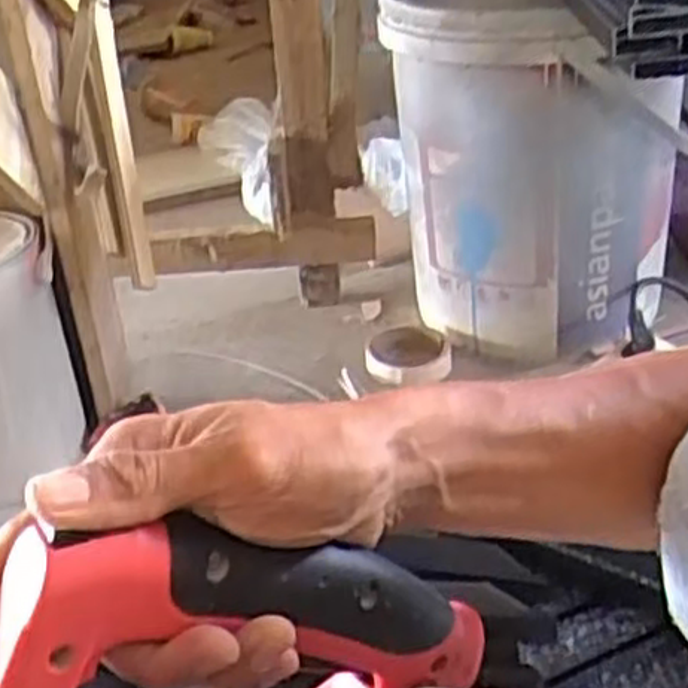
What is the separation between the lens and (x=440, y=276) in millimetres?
1085

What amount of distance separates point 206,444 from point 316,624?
8.0cm

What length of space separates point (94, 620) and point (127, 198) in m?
0.643

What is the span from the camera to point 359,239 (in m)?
1.162

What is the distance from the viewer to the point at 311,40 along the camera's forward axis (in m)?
1.073

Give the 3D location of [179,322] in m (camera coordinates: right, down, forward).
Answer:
(-0.196, -0.026, 1.227)

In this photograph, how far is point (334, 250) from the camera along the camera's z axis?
3.816 ft

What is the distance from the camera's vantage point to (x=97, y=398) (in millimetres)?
1019

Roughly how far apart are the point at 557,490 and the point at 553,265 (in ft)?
2.071

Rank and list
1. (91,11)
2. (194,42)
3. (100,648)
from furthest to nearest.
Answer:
1. (194,42)
2. (91,11)
3. (100,648)

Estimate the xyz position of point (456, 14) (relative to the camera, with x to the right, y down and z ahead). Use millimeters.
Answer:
(96, -284, 893)

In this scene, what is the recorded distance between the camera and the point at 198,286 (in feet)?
4.109

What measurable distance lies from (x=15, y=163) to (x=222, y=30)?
150.0 centimetres

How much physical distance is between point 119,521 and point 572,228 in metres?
0.762

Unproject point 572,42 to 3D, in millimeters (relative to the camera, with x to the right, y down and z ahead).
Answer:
(193, -255, 883)

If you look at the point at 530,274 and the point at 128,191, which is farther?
the point at 530,274

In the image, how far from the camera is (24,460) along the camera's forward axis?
0.959 m

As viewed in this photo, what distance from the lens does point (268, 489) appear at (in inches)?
12.66

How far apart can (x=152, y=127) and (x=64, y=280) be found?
3.059 ft

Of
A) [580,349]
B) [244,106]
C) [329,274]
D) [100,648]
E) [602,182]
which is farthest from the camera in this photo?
[244,106]

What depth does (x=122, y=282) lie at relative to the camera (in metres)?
1.225

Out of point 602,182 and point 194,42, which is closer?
point 602,182

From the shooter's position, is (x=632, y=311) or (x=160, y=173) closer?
(x=632, y=311)
